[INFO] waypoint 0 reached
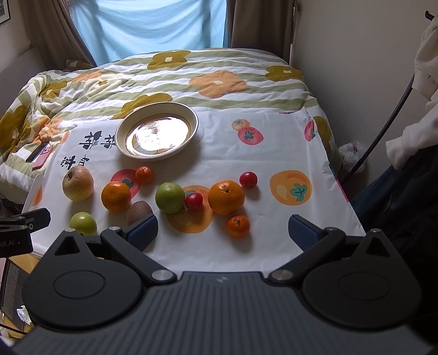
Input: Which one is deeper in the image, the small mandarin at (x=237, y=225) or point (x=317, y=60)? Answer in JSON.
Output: {"result": "point (x=317, y=60)"}
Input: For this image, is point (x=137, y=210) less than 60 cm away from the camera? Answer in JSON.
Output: {"result": true}
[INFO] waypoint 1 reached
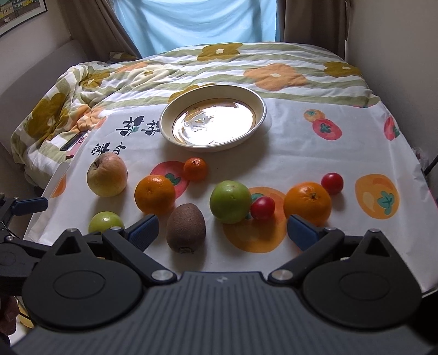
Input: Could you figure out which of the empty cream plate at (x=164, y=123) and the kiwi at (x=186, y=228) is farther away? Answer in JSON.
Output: {"result": "empty cream plate"}
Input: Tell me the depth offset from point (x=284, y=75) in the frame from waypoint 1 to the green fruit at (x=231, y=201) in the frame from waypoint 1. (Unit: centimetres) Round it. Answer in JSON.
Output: {"result_cm": -62}
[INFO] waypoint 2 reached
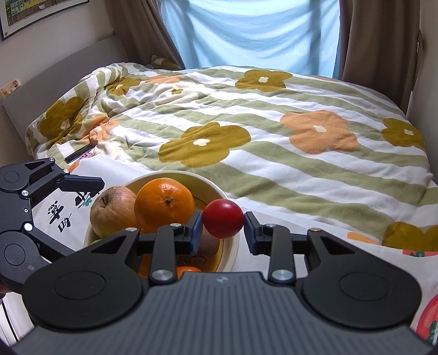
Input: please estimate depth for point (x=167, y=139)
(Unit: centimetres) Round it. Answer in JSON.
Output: {"result_cm": 74}
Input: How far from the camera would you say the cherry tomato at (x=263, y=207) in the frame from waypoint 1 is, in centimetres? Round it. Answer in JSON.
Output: {"result_cm": 24}
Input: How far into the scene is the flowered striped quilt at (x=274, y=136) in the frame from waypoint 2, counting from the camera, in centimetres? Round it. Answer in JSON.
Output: {"result_cm": 65}
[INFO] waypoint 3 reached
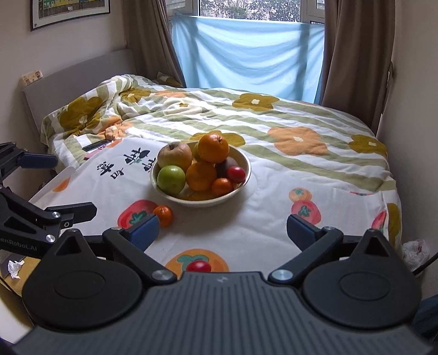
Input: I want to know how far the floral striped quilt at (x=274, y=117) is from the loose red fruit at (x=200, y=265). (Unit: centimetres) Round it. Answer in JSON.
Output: {"result_cm": 98}
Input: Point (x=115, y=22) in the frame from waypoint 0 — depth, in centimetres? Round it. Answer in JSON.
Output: {"result_cm": 119}
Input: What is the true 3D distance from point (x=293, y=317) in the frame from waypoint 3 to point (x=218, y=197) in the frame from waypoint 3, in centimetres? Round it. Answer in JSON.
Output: {"result_cm": 33}
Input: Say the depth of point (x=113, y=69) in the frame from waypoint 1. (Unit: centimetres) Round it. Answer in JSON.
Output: {"result_cm": 117}
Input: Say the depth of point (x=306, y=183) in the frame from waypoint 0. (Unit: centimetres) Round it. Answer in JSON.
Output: {"result_cm": 40}
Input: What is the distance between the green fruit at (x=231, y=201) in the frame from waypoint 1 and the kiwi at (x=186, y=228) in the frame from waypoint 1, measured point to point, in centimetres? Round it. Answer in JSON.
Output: {"result_cm": 6}
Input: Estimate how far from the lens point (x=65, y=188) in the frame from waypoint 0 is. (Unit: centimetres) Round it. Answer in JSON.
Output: {"result_cm": 32}
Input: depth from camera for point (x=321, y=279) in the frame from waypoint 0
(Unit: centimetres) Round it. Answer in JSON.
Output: {"result_cm": 5}
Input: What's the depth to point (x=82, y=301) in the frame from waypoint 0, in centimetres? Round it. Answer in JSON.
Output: {"result_cm": 4}
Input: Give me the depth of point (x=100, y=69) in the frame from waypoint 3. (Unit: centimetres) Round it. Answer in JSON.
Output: {"result_cm": 127}
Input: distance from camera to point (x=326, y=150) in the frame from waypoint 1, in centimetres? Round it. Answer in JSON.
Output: {"result_cm": 32}
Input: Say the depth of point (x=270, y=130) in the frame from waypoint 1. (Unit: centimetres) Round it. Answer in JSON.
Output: {"result_cm": 36}
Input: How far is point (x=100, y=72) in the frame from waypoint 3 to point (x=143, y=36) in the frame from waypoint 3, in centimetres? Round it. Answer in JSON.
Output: {"result_cm": 56}
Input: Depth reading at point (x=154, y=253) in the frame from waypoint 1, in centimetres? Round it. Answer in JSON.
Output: {"result_cm": 24}
